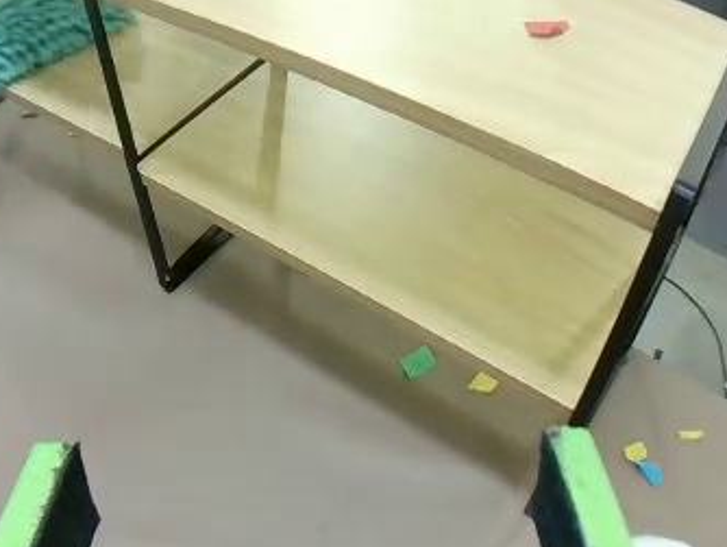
the spot at (249, 541) depth estimate: 58.4 centimeters
the spot at (654, 277) or the spot at (336, 319) in front: The spot at (654, 277)
camera-to-spot at (436, 293) distance: 54.0 centimeters
depth of the spot at (29, 312): 71.8 centimeters
the spot at (649, 467) depth: 62.1 centimeters
the spot at (588, 290) depth estimate: 54.0 centimeters
